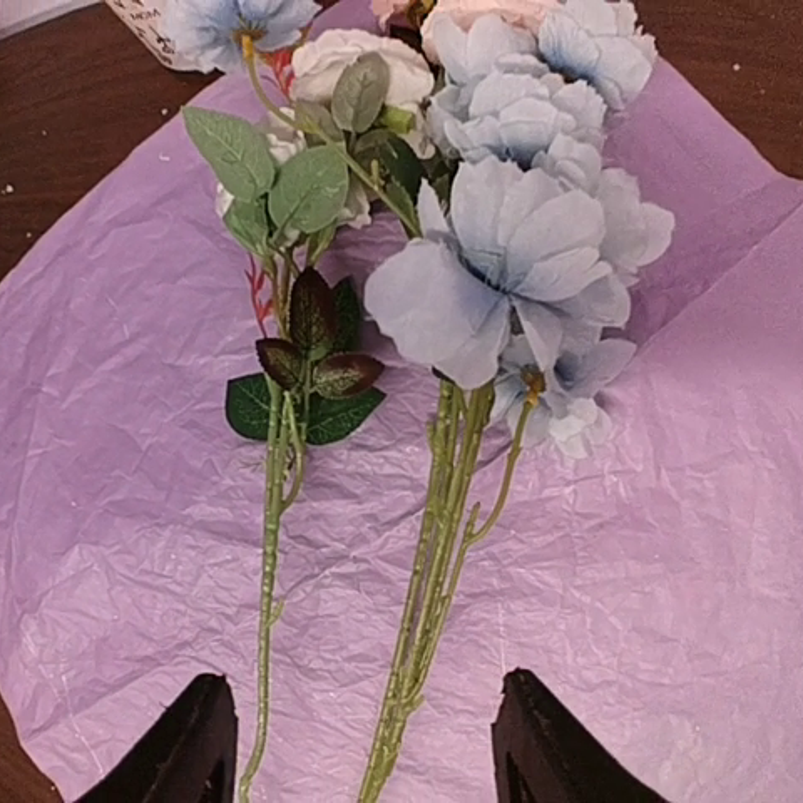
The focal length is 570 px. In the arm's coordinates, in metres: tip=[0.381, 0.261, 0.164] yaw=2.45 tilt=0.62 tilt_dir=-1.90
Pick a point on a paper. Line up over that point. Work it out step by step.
Paper: at (683, 577)
Going straight down, the gripper lands at: (449, 578)
Gap right in the picture: about 0.105 m
Gap up in the picture: about -0.006 m
Picture right, in the arm's axes = (cos(yaw), sin(yaw)) = (cos(2.45), sin(2.45)) = (-0.770, 0.638)
Picture up, in the arm's axes = (-sin(yaw), cos(yaw)) = (-0.638, -0.770)
Move = gap right * picture right + gap up * picture up = 0.105 * (-0.770, 0.638) + (-0.006) * (-0.638, -0.770) = (-0.077, 0.072) m
Goal = tip + move = (0.381, 0.261) + (-0.077, 0.072) = (0.304, 0.333) m
Length of the move = sqrt((-0.077)^2 + 0.072^2) = 0.105 m
Already lined up (within 0.02 m)? 0.105 >= 0.02, so no
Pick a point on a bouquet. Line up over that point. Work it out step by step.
Bouquet: at (470, 138)
Going straight down, the gripper lands at: (449, 578)
Gap right in the picture: about 0.023 m
Gap up in the picture: about 0.155 m
Picture right, in the arm's axes = (cos(yaw), sin(yaw)) = (cos(2.45), sin(2.45)) = (-0.770, 0.638)
Picture up, in the arm's axes = (-sin(yaw), cos(yaw)) = (-0.638, -0.770)
Move = gap right * picture right + gap up * picture up = 0.023 * (-0.770, 0.638) + 0.155 * (-0.638, -0.770) = (-0.117, -0.105) m
Goal = tip + move = (0.381, 0.261) + (-0.117, -0.105) = (0.264, 0.156) m
Length of the move = sqrt((-0.117)^2 + (-0.105)^2) = 0.157 m
Already lined up (within 0.02 m)? 0.157 >= 0.02, so no
